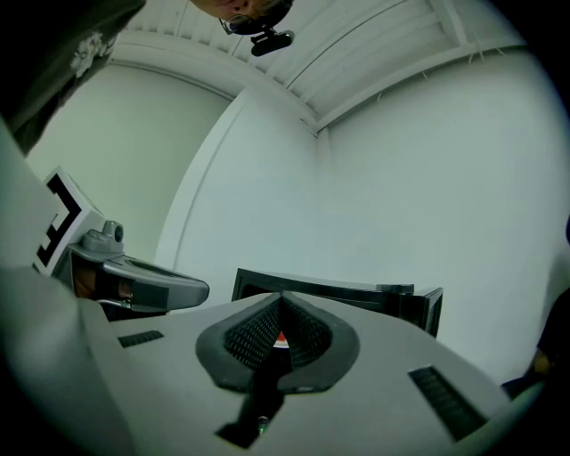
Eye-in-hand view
As for pixel (299, 144) and pixel (379, 212), the farther away is pixel (299, 144).
As for pixel (262, 287) and pixel (252, 101), the farther away is pixel (252, 101).
As for pixel (272, 117) and pixel (353, 264), the farther away is pixel (272, 117).
Pixel (219, 297) has a depth from the camera of 63 cm.
The straight-line distance between pixel (272, 117) and pixel (262, 287) is 147 cm.
